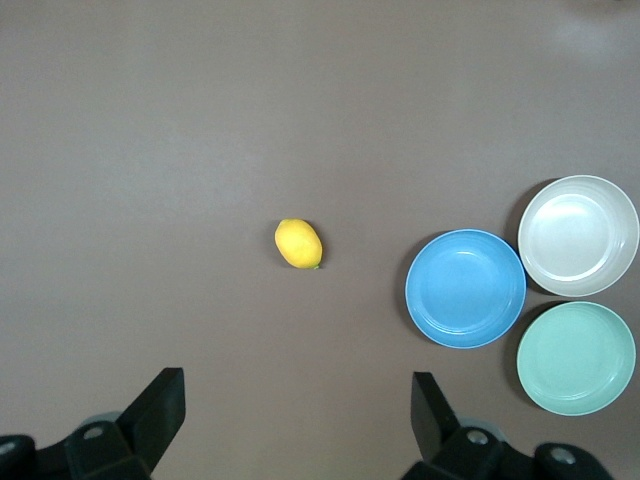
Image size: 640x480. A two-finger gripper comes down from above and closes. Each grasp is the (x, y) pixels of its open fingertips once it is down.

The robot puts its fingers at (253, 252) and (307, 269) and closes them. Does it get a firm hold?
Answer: No

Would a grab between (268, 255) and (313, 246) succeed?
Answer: No

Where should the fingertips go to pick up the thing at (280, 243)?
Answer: [[302, 272], [307, 216]]

